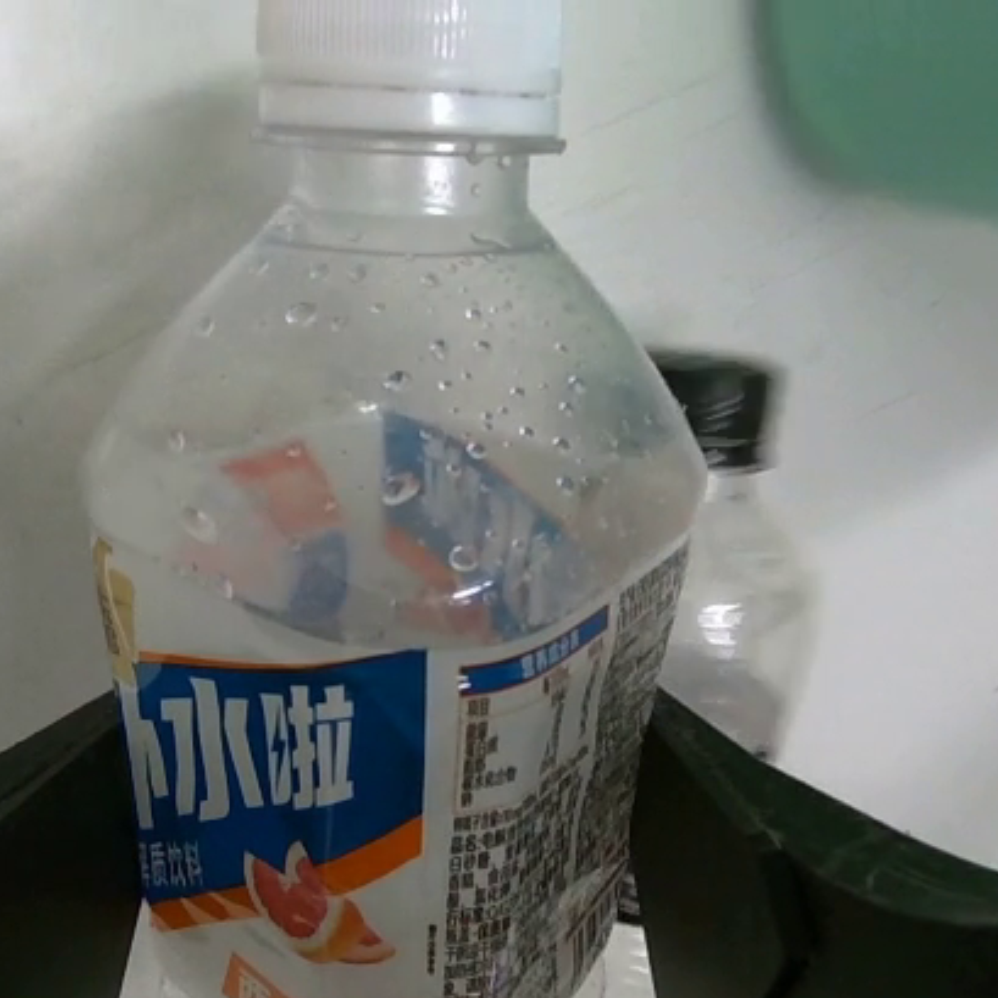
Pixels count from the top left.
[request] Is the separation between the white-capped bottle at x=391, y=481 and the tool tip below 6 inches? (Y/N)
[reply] Y
